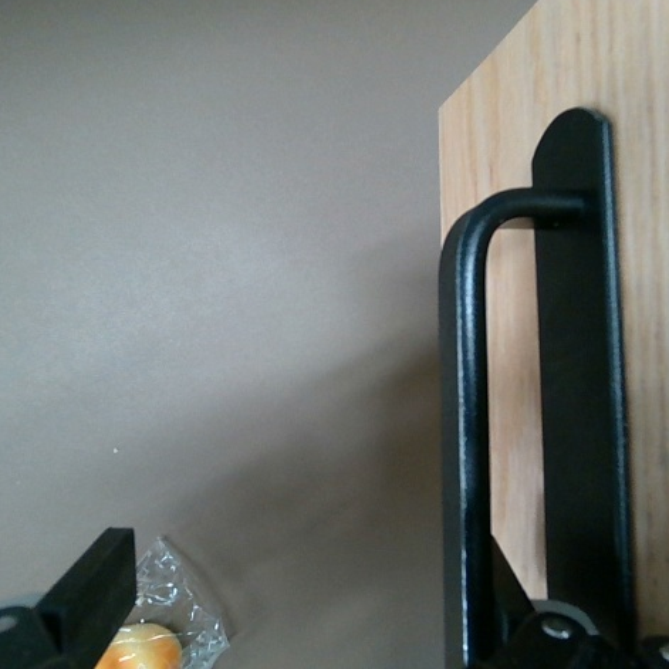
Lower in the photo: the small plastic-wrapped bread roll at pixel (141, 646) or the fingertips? the small plastic-wrapped bread roll at pixel (141, 646)
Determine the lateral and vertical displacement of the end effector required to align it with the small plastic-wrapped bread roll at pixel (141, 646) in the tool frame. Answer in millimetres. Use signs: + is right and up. [-101, -158]
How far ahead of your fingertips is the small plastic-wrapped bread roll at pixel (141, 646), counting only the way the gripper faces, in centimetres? 13.9
